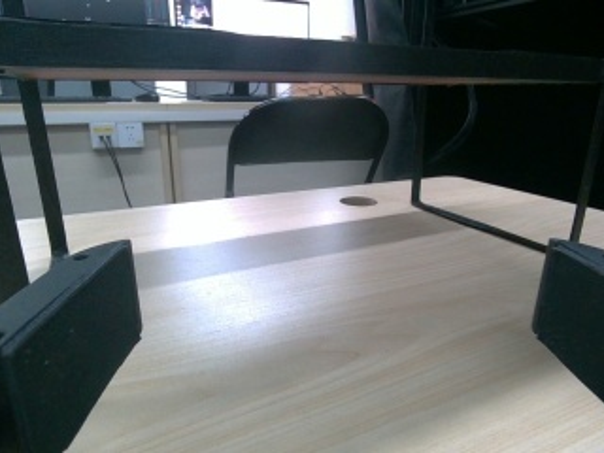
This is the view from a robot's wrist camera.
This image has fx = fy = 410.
### Now determine: point [87, 195] or point [163, 393], which is farther from the camera?
That's point [87, 195].

### Please give distance of point [163, 393] from point [589, 401].
approx 22.5 centimetres

### need distance point [33, 34] to point [189, 253]
The distance is about 24.5 centimetres.

### Which is nearest the camera out of point [589, 401] and point [299, 33]?
Closer: point [589, 401]

### Depth to point [189, 253], please.
Estimated at 40.9 centimetres.

### Point [33, 34] nearer to the lens than point [576, 95]?
yes

